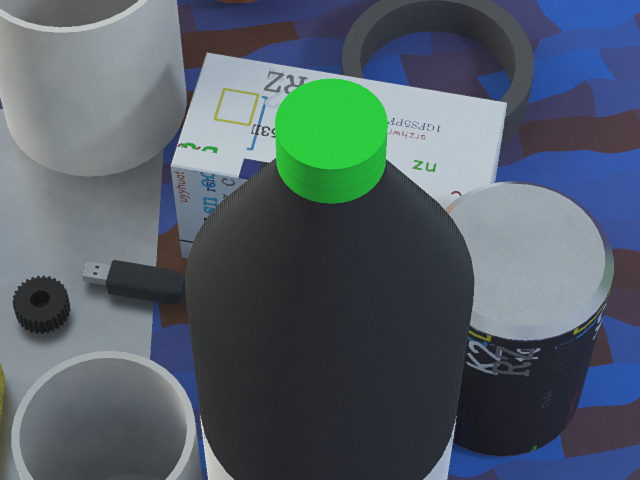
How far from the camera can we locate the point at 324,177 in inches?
17.59

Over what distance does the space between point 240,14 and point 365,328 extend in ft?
1.387

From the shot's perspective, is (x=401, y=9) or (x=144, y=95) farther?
(x=401, y=9)

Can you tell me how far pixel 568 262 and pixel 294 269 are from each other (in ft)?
0.716

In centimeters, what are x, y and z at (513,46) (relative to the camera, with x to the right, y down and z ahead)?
(9.5, -9.5, 83.5)

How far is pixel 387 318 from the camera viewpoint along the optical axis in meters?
0.484

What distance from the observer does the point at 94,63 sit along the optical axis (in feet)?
2.465

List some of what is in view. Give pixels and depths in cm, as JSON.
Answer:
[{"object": "bottle", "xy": [329, 307], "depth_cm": 47.7}, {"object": "can", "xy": [528, 314], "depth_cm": 65.3}]

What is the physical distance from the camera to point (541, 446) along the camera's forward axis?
0.738 meters

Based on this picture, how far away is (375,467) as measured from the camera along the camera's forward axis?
0.533 meters

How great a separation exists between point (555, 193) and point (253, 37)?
0.790 ft

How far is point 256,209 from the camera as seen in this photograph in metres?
0.479

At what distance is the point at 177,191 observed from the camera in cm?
75.0

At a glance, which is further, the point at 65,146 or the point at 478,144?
the point at 65,146

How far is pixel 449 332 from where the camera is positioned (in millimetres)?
502

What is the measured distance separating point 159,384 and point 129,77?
0.177m

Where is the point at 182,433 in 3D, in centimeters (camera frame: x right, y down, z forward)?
(-5.4, 7.6, 66.6)

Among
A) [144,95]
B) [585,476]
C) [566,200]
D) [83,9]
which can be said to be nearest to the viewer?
[566,200]
